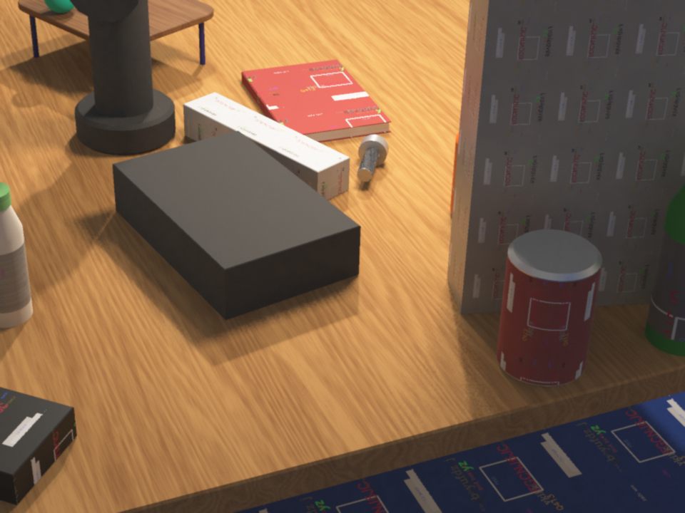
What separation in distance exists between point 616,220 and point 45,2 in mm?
745

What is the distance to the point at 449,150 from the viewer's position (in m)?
1.404

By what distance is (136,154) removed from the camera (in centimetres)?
137.8

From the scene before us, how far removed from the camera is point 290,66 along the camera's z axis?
154.6cm

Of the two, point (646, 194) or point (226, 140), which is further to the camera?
point (226, 140)

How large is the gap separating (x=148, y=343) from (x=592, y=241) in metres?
0.388

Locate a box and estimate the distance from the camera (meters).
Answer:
[272,140], 1.332 meters

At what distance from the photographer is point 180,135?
4.650 feet

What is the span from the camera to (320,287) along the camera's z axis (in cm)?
117.2

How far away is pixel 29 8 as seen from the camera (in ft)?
5.009

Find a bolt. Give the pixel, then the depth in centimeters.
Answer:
(371, 155), 134.3 centimeters

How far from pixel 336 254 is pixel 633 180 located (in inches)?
10.49

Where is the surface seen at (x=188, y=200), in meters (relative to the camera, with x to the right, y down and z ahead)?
(-0.141, -0.051, 1.194)

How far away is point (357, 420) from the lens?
1.018 m

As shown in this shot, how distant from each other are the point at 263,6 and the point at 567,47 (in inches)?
31.31

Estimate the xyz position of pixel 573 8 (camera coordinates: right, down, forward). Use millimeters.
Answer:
(177, -190, 1001)

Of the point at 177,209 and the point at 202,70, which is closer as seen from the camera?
the point at 177,209

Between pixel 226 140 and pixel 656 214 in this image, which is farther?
pixel 226 140

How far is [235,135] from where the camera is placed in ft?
4.284
